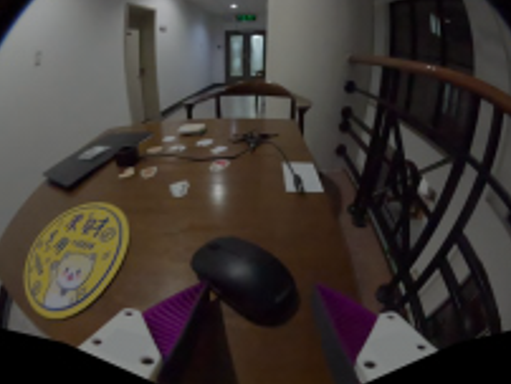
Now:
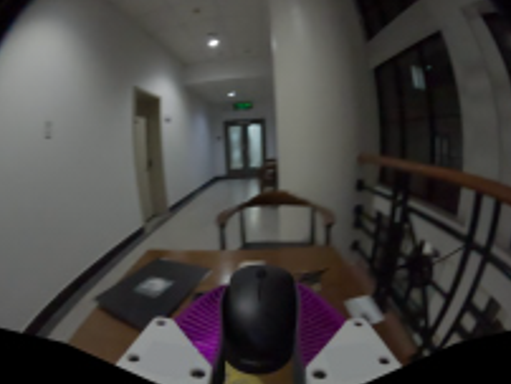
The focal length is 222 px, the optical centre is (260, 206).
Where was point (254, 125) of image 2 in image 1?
[257, 35]
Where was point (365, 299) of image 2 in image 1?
[306, 166]
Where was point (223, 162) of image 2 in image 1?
[223, 70]
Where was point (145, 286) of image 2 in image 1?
[87, 153]
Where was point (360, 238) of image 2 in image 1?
[347, 143]
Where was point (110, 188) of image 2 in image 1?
[98, 96]
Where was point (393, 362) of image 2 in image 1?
on the gripper
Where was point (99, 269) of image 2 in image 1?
hidden
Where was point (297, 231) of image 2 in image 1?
hidden
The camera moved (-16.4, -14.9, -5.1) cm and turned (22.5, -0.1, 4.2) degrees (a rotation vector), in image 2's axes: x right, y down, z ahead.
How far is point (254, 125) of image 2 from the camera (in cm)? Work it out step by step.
Same point in image 1: (257, 35)
Lens distortion: too large to triangulate
Depth by eye ~ 651.3 cm
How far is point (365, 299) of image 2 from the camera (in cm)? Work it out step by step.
Same point in image 1: (306, 166)
Lens distortion: too large to triangulate
Depth by eye ~ 46.9 cm
